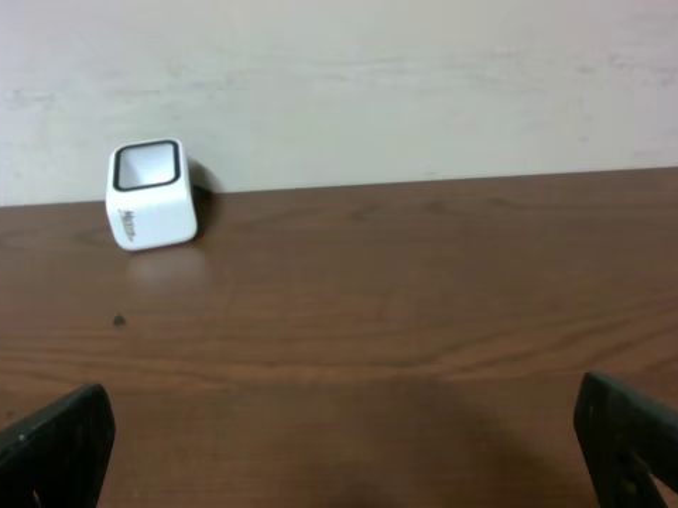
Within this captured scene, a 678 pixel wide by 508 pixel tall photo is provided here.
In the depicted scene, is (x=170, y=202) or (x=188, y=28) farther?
(x=188, y=28)

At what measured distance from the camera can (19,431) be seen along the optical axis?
0.069 meters

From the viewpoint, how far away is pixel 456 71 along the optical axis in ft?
1.695

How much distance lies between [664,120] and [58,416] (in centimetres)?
66.1

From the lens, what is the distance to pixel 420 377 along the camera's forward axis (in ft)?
1.022

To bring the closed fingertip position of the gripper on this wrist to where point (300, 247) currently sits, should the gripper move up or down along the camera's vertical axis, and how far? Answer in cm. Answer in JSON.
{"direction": "up", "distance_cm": 4.1}

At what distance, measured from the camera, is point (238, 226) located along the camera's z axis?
0.524 meters

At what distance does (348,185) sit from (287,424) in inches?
14.50

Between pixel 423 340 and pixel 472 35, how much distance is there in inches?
13.77

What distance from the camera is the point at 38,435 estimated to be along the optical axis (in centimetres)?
6.9

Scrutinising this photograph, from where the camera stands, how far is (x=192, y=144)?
572 millimetres

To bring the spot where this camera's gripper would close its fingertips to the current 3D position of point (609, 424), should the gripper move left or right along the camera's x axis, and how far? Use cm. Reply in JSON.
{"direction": "right", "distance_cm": 5.3}

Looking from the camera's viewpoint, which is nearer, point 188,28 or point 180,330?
point 180,330

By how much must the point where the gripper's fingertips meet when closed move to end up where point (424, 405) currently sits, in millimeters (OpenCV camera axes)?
(55, 62, 197)

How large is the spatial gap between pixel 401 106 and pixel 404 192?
0.336ft

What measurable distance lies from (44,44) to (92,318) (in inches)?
13.31

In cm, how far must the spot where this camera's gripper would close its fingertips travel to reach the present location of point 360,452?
19.1

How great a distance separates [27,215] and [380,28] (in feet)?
1.661

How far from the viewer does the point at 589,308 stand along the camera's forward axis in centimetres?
35.9

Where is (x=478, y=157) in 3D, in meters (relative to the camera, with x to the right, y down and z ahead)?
(0.173, -0.121, 0.570)

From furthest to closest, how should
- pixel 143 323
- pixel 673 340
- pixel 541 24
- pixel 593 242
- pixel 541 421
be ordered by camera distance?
pixel 541 24, pixel 593 242, pixel 143 323, pixel 673 340, pixel 541 421

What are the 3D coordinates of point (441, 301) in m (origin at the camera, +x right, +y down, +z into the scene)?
(0.085, 0.039, 0.381)

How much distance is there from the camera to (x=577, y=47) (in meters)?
0.499

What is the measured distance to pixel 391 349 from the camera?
1.104 feet

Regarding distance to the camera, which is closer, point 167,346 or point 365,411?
point 365,411

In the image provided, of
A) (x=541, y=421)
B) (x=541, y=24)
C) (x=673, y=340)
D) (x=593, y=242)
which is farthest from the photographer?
(x=541, y=24)

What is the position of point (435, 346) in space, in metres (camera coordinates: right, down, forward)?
(0.071, 0.068, 0.336)
